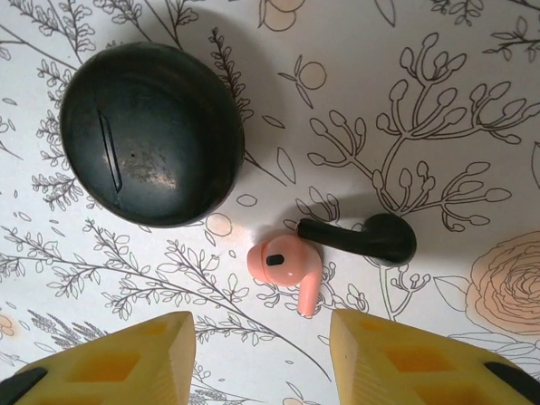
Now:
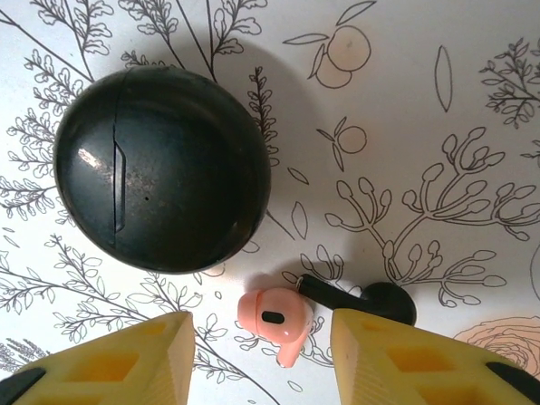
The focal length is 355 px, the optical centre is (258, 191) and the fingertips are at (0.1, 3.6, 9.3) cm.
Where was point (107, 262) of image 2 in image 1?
[134, 237]
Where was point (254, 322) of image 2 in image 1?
[262, 270]
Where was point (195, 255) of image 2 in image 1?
[186, 204]
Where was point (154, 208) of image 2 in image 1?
[141, 163]
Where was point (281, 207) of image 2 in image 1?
[266, 155]
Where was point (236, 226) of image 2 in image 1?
[217, 173]
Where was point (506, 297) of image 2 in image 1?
[516, 211]
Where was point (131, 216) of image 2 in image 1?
[125, 173]
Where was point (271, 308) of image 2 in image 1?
[273, 252]
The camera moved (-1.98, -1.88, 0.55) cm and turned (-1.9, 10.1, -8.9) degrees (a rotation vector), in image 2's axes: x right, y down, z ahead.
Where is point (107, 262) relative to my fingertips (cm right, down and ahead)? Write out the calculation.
Match in image 1: (134, 237)
Lens distortion: small
With the camera's turn undone = (134, 237) rotated by (1.9, -10.1, 8.9) degrees = (54, 202)
Shift in y = 202 - 262 = -60 px
Pixels from centre = 202 - 191 = 11 px
Depth = (focal length × move down - pixels from centre × move ahead) / shift = (355 × (-1.88) - 11 × 0.55) / (-60) = (-667.4 - 6.05) / (-60) = -673.45 / (-60) = 11.2 cm
Right of the camera = (x - centre x) × depth / focal length = (107 - 258) × 11.2 / 355 = -4.8 cm
Down from the camera = (y - centre y) × depth / focal length = (262 - 191) × 11.2 / 355 = 2.2 cm
Offset = (right, down, depth) - fingertips = (-4.8, 2.2, 11.2) - (0.1, 3.6, 9.3) = (-4.9, -1.4, 1.9) cm
Would the fingertips close on that exact spot? no
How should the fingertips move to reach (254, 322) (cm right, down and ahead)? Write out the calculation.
Match in image 1: (262, 270)
Lens distortion: small
With the camera's turn undone = (262, 270) rotated by (1.9, -10.1, 8.9) degrees = (188, 254)
Shift in y = 254 - 322 = -68 px
Pixels from centre = 254 - 191 = 63 px
Depth = (focal length × move down - pixels from centre × move ahead) / shift = (355 × (-1.88) - 63 × 0.55) / (-68) = (-667.4 - 34.65) / (-68) = -702.05 / (-68) = 10.3 cm
Right of the camera = (x - centre x) × depth / focal length = (254 - 258) × 10.3 / 355 = -0.1 cm
Down from the camera = (y - centre y) × depth / focal length = (322 - 191) × 10.3 / 355 = 3.8 cm
Offset = (right, down, depth) - fingertips = (-0.1, 3.8, 10.3) - (0.1, 3.6, 9.3) = (-0.2, 0.2, 1.0) cm
Would the fingertips close on that exact spot? maybe
